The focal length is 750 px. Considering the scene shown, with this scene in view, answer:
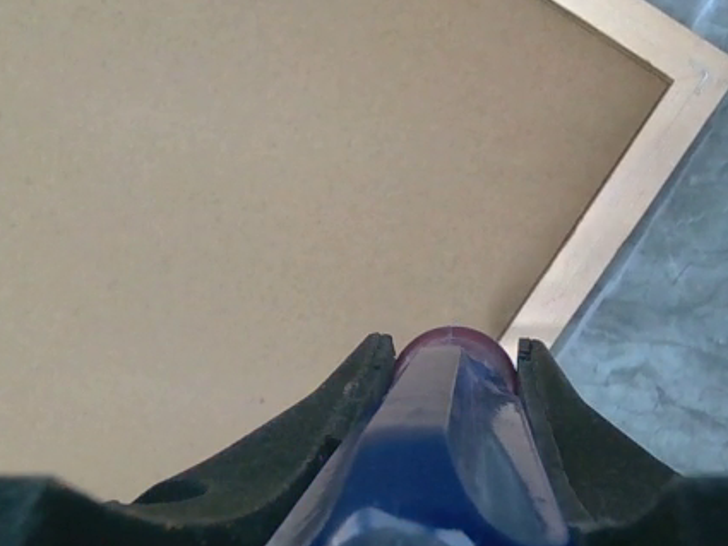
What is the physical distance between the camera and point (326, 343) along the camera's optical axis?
0.26 metres

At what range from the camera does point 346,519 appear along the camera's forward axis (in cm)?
6.7

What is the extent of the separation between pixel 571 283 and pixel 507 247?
24 mm

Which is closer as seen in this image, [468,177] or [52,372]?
[468,177]

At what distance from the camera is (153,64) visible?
26.3 centimetres

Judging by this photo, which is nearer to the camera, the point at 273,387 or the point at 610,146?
the point at 610,146

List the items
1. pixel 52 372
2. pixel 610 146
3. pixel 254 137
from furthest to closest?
pixel 52 372, pixel 254 137, pixel 610 146

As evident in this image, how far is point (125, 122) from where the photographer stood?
26.8 cm

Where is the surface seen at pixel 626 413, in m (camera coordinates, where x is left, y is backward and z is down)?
(-0.091, -0.249, 0.049)

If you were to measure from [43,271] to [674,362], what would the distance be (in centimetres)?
22.4

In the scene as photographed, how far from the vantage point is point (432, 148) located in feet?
0.80

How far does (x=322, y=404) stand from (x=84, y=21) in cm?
21.0

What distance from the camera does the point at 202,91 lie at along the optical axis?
260 millimetres

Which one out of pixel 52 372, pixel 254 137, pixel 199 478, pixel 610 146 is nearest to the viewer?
pixel 199 478

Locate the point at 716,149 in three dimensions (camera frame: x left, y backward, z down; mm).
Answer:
(-115, -228, -40)

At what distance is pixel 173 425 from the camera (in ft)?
0.92

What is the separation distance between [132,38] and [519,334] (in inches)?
6.46

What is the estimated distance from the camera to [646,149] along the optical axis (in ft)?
0.74

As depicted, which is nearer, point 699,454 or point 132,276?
point 699,454

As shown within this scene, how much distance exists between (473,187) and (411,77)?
4.1 cm

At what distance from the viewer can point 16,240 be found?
285 mm

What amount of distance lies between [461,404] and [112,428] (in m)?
0.22

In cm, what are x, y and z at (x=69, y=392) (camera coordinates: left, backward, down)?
(10.5, -28.9, 4.3)
